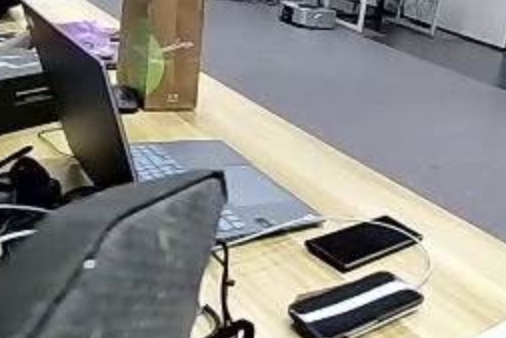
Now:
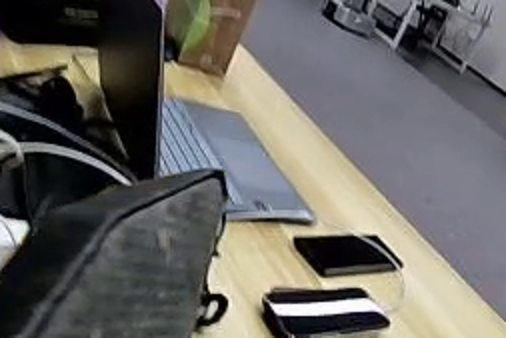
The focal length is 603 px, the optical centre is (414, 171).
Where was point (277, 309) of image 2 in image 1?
[305, 317]
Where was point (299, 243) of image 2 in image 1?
[311, 246]
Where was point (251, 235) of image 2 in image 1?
[260, 252]
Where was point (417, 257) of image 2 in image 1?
[434, 224]
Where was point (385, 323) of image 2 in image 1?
[418, 297]
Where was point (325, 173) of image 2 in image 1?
[319, 173]
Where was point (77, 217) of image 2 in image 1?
on the gripper
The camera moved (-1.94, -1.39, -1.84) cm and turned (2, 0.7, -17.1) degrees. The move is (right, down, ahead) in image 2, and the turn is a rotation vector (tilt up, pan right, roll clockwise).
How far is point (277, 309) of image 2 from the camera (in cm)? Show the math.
In image 1: (305, 317)
Lens distortion: small
With the camera's turn undone = (305, 317) rotated by (-2, -0.7, 17.1) degrees = (255, 299)
Shift in x = 255 - 277 = -22 px
Pixels from centre = 255 - 414 = -159 px
Depth = (focal length · move right - pixels from centre · move ahead) / shift = (603 · (-1.94) - (-159) · (-1.84)) / (-22) = (-1169.82 - 292.56) / (-22) = -1462.38 / (-22) = 66.5 cm
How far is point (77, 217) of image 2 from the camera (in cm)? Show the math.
In image 1: it moves with the camera, so can't triangulate
Depth ≈ 7.2 cm
